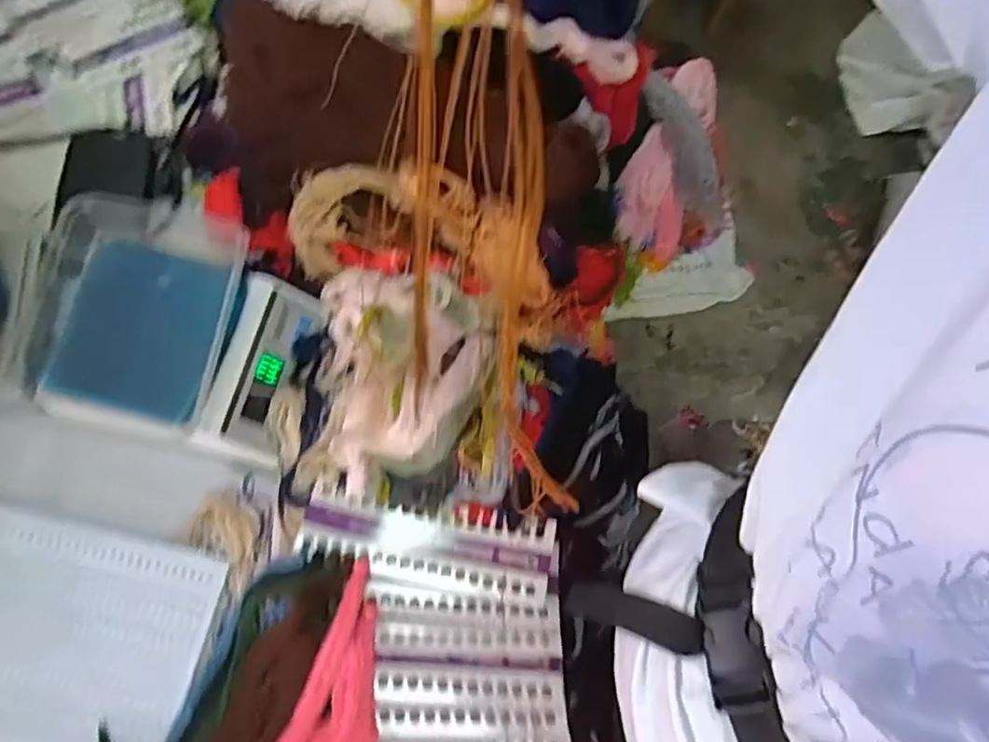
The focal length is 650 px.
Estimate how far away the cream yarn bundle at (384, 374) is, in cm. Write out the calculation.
Opposite edges: (366, 270), (366, 497)
Physical size: about 24.2 cm
Apparent size = 497 - 270 = 227 px
Depth = focal length * physical size / apparent size = 650 * 24.2 / 227 = 69.3 cm
